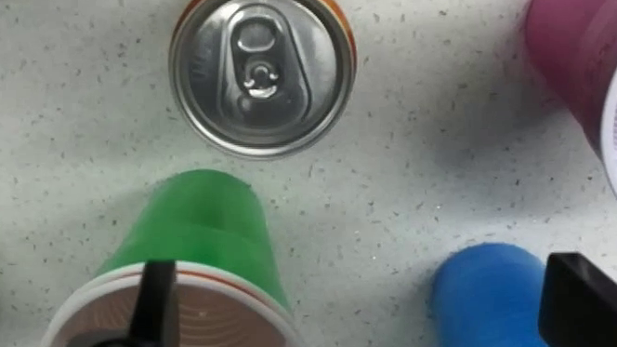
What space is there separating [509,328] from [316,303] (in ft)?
0.360

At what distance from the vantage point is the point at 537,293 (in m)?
0.294

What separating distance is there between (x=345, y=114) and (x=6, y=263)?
0.624 ft

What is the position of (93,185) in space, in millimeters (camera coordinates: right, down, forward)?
(-105, 6, 324)

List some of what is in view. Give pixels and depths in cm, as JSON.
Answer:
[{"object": "blue cup", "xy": [486, 333], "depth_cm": 28.0}, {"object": "green cup", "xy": [203, 220], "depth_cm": 25.1}]

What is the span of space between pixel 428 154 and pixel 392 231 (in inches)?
1.66

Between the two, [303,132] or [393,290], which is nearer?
[303,132]

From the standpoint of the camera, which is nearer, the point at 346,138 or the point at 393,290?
the point at 346,138

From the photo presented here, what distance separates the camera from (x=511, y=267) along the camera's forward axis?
31.7 cm

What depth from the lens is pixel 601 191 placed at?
33.7 cm

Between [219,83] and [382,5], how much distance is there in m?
0.121

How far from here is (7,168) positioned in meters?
0.319

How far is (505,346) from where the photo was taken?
26.6 centimetres

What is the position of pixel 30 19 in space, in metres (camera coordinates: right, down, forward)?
(-0.122, -0.068, 0.293)

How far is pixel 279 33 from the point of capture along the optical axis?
0.196 metres

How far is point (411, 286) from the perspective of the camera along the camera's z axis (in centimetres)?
35.2

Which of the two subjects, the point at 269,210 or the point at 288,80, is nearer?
the point at 288,80

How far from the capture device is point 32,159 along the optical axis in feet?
1.041
